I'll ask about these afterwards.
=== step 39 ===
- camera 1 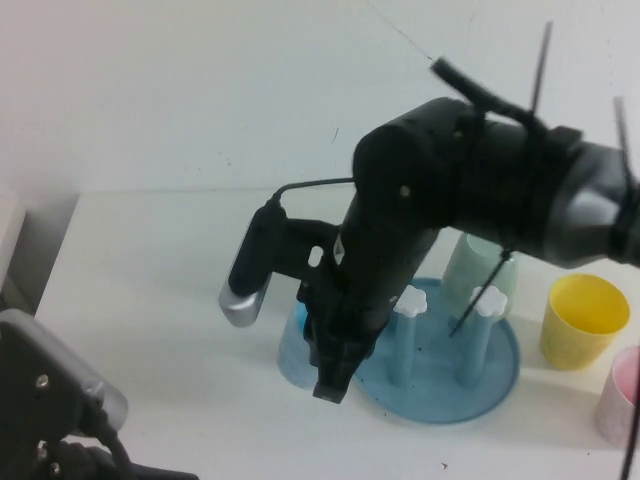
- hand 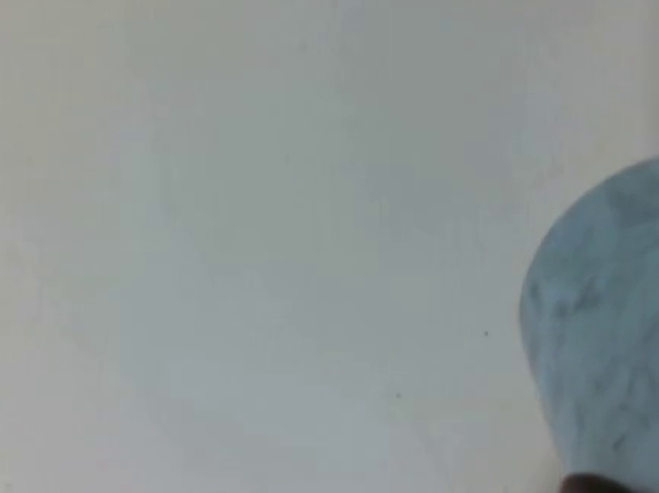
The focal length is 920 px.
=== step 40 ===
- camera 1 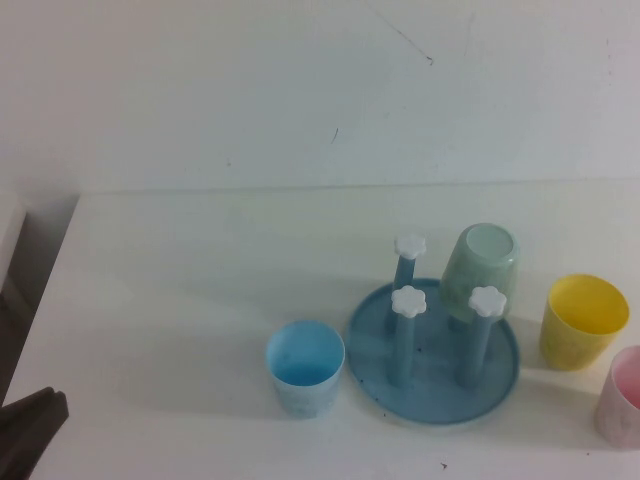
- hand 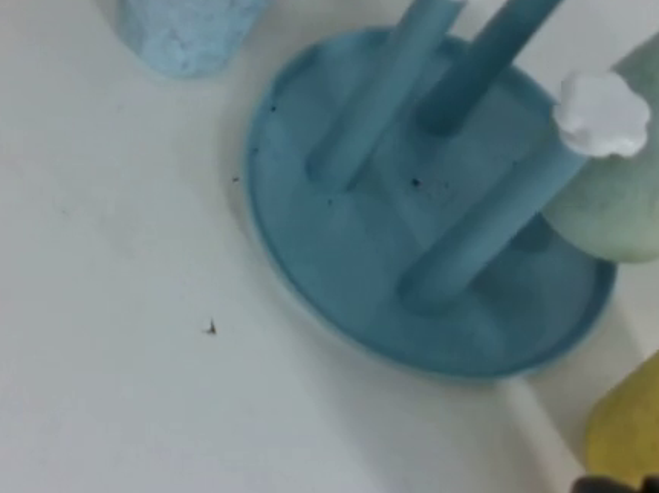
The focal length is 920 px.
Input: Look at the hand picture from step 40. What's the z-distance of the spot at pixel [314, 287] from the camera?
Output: 15.0 in
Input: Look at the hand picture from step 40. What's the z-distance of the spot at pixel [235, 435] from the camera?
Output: 13.6 in
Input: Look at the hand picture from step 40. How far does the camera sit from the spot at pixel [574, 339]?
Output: 16.1 in
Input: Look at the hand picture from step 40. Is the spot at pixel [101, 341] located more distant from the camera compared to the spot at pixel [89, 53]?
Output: no
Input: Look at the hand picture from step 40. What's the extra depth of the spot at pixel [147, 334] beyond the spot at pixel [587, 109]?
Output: 2.4 in
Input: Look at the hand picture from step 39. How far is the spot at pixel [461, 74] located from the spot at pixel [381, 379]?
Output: 3.3 in
